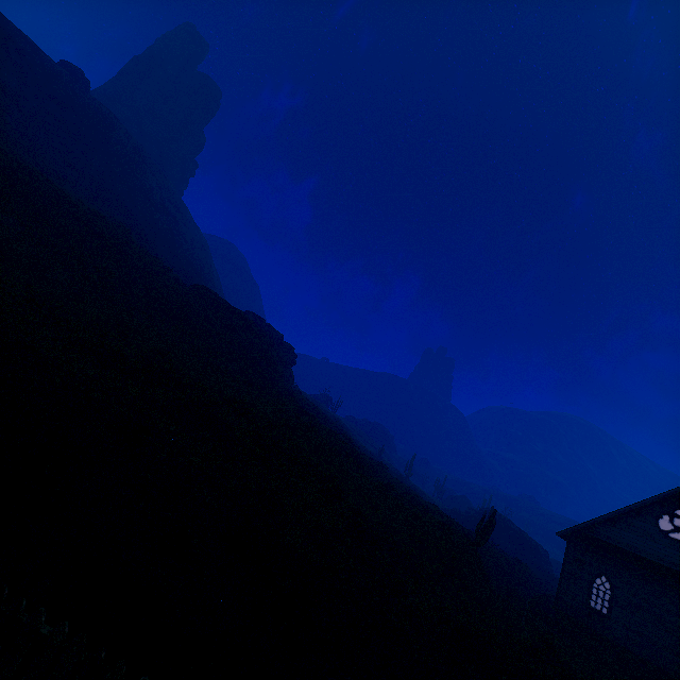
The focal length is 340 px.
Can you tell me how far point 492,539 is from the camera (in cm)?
4544

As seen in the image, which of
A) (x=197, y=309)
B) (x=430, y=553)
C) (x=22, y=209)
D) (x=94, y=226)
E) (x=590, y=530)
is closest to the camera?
(x=430, y=553)

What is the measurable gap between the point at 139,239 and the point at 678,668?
5274cm

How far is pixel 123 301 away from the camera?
2297 centimetres

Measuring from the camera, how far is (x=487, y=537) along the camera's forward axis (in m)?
20.9

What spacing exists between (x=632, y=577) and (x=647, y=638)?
8.70 ft

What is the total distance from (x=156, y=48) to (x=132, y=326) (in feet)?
216

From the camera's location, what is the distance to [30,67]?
34.7 metres

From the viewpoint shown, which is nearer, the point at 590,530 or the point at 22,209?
the point at 22,209

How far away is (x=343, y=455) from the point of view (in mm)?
23797

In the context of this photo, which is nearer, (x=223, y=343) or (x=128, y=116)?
(x=223, y=343)

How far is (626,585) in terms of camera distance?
63.3 feet

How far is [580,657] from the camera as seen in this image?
12.1 metres

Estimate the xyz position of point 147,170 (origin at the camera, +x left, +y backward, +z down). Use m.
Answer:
(27.65, -48.75, -24.30)

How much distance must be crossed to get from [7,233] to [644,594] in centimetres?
3945

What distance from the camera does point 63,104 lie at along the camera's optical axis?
3797 cm

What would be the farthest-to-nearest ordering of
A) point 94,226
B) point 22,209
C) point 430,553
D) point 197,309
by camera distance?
point 197,309 > point 94,226 > point 22,209 > point 430,553

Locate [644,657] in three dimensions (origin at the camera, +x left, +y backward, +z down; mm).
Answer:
(-15808, -17656, 16470)

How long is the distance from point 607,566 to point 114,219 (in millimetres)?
49574

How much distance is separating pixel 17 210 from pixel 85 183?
2126 centimetres

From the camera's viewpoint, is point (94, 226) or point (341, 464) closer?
point (341, 464)

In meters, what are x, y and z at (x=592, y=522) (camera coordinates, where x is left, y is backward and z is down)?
(-15.54, -20.94, 11.22)

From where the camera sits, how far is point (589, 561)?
20.8m
